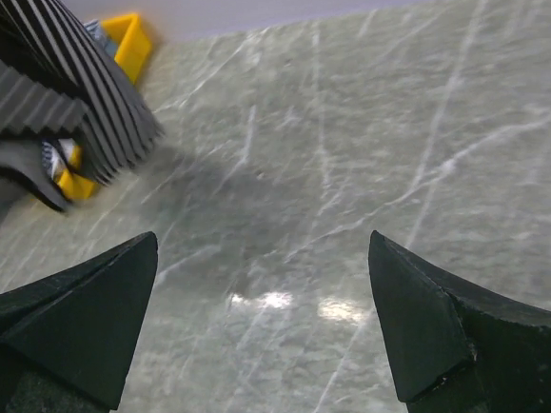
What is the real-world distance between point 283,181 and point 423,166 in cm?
17.3

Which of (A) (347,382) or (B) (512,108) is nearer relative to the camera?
(A) (347,382)

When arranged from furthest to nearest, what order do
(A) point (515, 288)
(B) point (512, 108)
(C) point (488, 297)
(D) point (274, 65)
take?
(D) point (274, 65), (B) point (512, 108), (A) point (515, 288), (C) point (488, 297)

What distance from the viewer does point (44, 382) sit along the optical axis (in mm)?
79

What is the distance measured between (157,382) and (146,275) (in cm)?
36.6

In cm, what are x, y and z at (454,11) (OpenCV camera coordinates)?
(24.5, -26.7, 50.2)

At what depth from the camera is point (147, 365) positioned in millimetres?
456

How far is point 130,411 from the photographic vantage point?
17.32 inches

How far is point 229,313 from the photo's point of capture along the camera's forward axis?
44.4 centimetres

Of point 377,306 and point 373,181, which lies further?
point 373,181

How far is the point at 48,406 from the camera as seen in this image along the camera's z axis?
0.081 metres

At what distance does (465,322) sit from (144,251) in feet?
0.345

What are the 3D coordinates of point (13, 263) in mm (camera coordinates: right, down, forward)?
(-440, 95, 622)

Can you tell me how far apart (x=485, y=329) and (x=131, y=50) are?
0.750m

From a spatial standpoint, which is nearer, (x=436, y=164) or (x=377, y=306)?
(x=377, y=306)

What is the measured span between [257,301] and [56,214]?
0.414m

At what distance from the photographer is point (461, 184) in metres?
0.406

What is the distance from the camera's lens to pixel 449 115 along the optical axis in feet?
1.454

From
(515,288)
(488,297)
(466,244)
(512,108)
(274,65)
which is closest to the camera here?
(488,297)

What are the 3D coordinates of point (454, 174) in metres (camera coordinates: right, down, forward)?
(0.198, -0.035, 0.413)

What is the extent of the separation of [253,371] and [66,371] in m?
0.351

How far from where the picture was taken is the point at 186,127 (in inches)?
23.69

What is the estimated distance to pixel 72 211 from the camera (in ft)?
2.032
